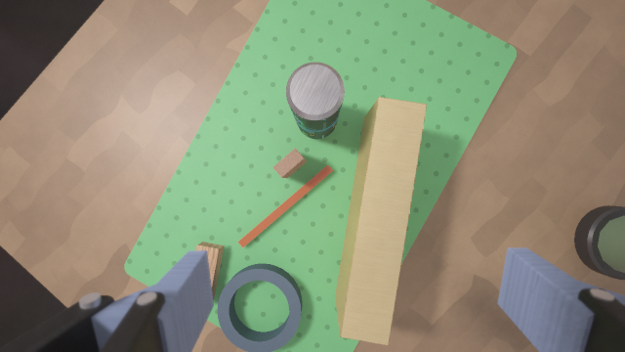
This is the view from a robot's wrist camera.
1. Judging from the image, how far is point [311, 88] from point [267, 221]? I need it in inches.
7.7
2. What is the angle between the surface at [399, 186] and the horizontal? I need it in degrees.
0
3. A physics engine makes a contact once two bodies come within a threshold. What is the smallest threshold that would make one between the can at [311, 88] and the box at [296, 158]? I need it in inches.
0.9
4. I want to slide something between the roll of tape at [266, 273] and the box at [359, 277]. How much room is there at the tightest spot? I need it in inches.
1.7
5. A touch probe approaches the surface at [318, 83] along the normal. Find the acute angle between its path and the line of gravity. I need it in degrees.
0
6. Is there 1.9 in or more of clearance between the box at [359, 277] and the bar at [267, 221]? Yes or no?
No.
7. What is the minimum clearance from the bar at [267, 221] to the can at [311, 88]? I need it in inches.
1.4
